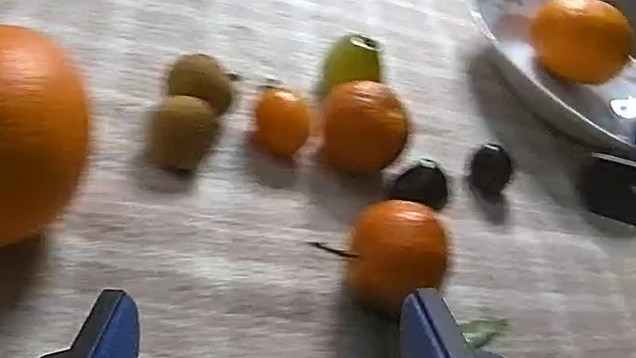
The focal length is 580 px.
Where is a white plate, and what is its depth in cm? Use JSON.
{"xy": [594, 127], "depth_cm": 27.7}
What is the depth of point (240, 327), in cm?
17.3
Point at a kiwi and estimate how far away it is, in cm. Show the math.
Location: (181, 127)
Endpoints: (172, 170), (191, 96)
Apparent span = sqrt((191 - 172)^2 + (170 - 96)^2) = 76 px
Real span: about 2.8 cm
Distance from the camera = focal length * real span / apparent span = 580 * 2.8 / 76 = 21.4 cm
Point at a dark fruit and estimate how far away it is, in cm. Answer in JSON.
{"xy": [422, 182], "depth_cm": 22.5}
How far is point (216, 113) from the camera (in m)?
0.232
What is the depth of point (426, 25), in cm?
37.0
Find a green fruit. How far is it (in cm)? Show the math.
Location: (354, 59)
Endpoints: (323, 68), (381, 53)
Apparent span = sqrt((381 - 323)^2 + (68 - 53)^2) = 60 px
Real span: about 2.8 cm
Distance from the camera = focal length * real span / apparent span = 580 * 2.8 / 60 = 27.1 cm
